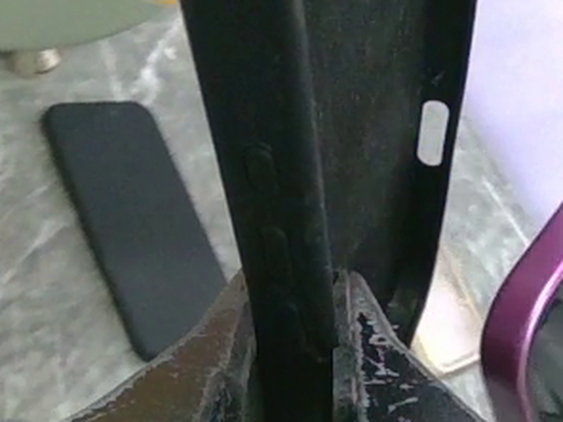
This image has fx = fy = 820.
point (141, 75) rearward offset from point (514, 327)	0.395 meters
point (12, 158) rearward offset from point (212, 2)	0.347 meters
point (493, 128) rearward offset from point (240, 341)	0.716 meters
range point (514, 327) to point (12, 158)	0.347 meters
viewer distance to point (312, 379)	0.113 meters
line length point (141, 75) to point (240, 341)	0.423 meters
